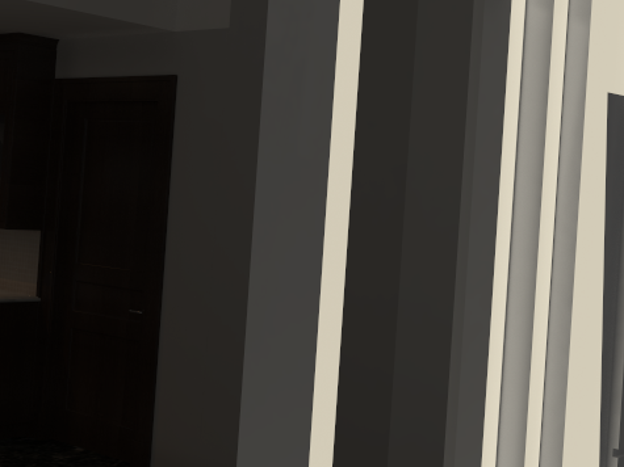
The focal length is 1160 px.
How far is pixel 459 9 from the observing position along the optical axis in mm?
4294

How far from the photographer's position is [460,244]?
2645mm

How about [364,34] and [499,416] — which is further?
[364,34]

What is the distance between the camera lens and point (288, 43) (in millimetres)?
1931

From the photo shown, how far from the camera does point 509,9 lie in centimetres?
244

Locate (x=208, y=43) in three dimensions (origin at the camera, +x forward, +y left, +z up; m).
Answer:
(6.56, 0.59, 1.08)

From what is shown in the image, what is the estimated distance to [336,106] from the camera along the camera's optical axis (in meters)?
1.88

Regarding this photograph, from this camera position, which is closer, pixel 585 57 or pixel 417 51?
pixel 585 57

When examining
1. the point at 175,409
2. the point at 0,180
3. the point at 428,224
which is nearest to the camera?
the point at 428,224

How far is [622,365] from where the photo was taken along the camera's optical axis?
8.72 ft

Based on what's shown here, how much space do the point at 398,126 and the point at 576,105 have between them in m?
3.24

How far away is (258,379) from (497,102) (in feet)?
2.83

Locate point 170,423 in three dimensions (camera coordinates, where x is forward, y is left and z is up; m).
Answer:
(6.67, 0.82, -1.09)

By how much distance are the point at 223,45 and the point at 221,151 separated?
602mm

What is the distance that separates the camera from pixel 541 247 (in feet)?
8.11

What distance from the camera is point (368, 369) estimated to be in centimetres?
580

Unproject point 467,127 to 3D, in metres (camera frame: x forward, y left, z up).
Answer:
(2.64, -0.35, 0.24)

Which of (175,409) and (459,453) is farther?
(175,409)

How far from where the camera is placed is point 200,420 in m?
6.52

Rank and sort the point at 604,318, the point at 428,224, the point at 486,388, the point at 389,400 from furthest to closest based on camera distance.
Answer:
the point at 389,400 → the point at 428,224 → the point at 604,318 → the point at 486,388

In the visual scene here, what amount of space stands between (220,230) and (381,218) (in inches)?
43.3

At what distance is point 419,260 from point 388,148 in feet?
4.80

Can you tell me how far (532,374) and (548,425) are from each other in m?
0.12
